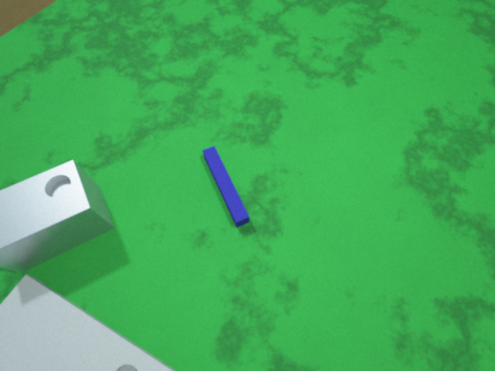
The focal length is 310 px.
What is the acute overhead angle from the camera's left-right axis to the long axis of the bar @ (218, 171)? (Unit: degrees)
65

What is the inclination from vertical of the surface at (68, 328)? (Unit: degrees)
90

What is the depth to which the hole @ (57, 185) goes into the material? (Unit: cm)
0.8

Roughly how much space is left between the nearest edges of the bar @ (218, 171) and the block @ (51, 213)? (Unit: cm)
10.5

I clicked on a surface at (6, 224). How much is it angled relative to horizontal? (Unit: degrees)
0

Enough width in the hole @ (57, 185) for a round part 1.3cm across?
Yes.

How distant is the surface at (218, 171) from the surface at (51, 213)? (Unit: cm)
14.4

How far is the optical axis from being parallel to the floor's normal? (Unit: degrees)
27

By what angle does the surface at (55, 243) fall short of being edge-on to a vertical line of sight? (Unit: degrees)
0

